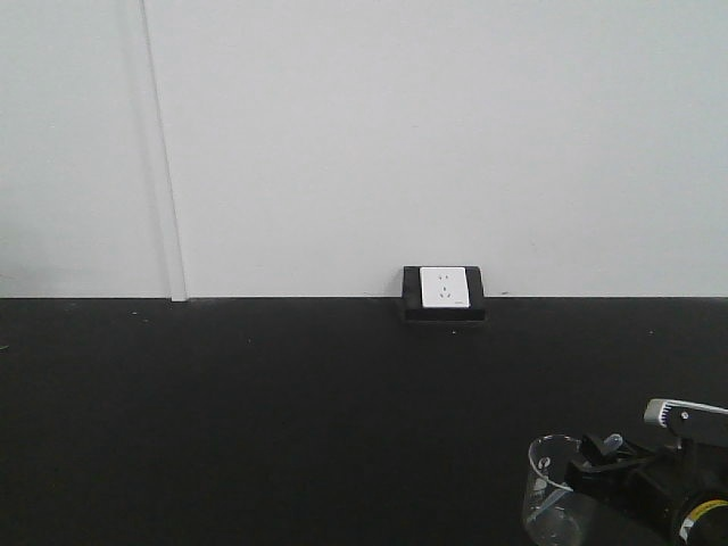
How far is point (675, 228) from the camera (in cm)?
105.1
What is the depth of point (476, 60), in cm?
92.8
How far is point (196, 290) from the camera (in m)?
1.094
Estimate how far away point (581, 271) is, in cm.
109.4
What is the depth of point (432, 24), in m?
0.903
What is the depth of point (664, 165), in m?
1.001
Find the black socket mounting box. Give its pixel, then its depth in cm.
(429, 292), 102.5 cm
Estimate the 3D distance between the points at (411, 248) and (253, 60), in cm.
43.2
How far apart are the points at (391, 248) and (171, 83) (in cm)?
48.2
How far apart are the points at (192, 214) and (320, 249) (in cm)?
24.3
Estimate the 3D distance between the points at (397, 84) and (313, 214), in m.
0.273
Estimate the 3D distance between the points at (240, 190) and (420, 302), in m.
0.382
